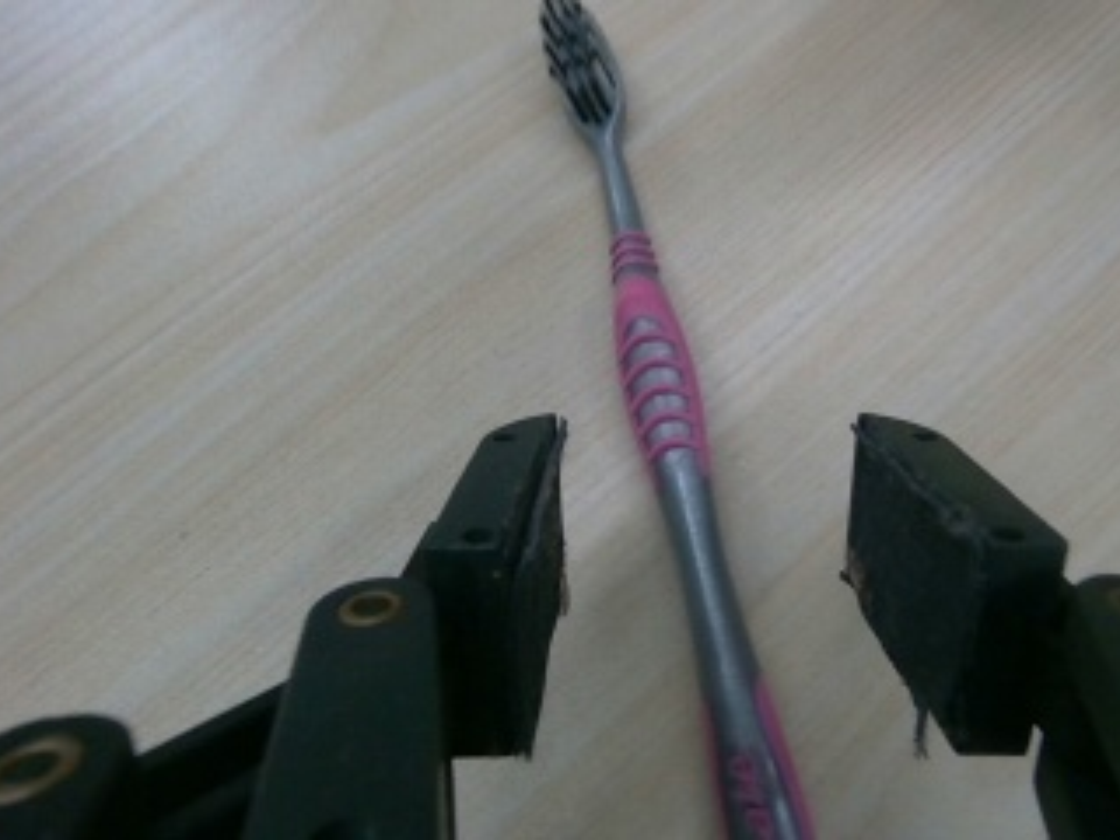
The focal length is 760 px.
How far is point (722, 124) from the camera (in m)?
0.16
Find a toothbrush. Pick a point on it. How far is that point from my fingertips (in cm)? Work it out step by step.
Where the fingertips would meet: pixel (712, 470), depth ≈ 11.4 cm
Toothbrush: pixel (764, 806), depth ≈ 11.3 cm
Ahead = object depth - fingertip depth = 11.3 - 11.4 = -0.1 cm
Right of the fingertips ≈ 0.8 cm
Down from the fingertips ≈ 5.0 cm
Straight-line distance = √(ahead² + right² + down²) = √((-0.1)² + 0.8² + 5.0²) = 5.1 cm
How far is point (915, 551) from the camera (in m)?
0.08
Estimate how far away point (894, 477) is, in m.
0.09
